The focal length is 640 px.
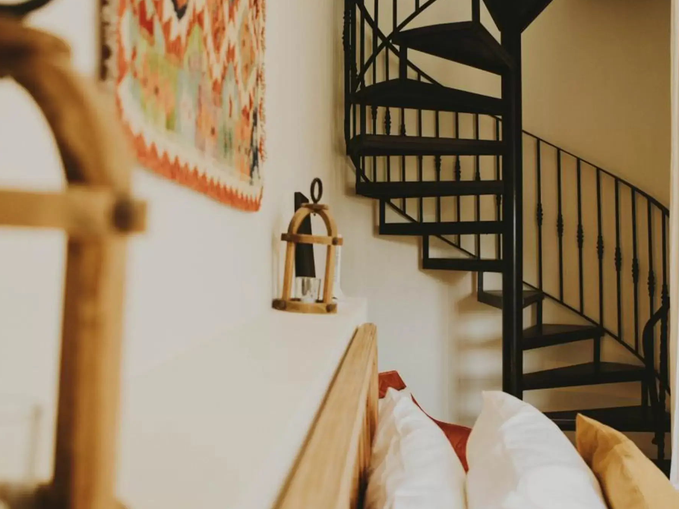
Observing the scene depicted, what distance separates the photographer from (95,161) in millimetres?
353

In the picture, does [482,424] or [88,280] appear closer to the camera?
[88,280]

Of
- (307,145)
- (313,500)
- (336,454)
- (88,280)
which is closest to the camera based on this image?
(88,280)

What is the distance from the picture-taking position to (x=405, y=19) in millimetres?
4318

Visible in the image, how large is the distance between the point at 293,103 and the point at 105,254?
2.26 meters

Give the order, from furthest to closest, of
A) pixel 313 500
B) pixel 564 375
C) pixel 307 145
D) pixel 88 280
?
1. pixel 564 375
2. pixel 307 145
3. pixel 313 500
4. pixel 88 280

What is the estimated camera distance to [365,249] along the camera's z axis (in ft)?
14.8

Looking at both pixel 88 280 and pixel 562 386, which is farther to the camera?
pixel 562 386

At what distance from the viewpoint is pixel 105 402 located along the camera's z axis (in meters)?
0.36

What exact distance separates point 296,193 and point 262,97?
0.66 m

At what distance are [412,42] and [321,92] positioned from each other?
0.59 meters

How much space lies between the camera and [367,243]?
4.51 meters

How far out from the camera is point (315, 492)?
726 mm

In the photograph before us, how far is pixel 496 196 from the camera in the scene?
4.18 m

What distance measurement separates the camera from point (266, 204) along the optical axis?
2.01m

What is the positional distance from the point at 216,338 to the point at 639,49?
415cm

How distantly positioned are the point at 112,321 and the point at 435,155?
391 centimetres

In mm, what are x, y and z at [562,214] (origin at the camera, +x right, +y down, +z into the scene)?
(1590, -286, 4441)

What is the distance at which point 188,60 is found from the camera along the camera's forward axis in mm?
1153

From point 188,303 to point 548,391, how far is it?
372 centimetres

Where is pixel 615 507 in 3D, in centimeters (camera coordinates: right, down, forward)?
(56, 51, 127)

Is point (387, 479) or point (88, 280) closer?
point (88, 280)

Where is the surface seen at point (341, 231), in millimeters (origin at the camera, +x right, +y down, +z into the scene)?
(27, -168, 4622)
